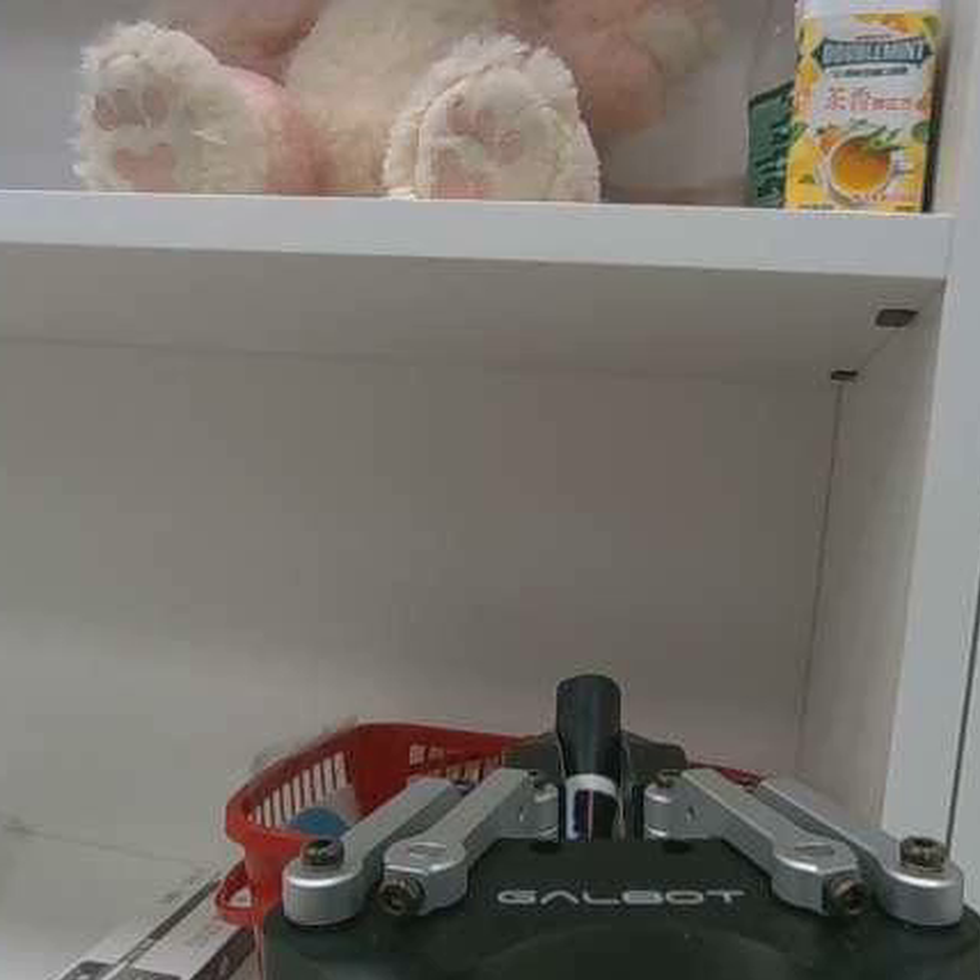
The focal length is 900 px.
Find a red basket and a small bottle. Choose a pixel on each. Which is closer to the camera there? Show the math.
Red basket: at (376, 761), depth ≈ 50.7 cm
Small bottle: at (868, 51), depth ≈ 27.2 cm
Comparison: 27.2 < 50.7
Answer: small bottle
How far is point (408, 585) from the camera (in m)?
0.524
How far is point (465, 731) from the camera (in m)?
0.520
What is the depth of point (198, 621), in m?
0.554
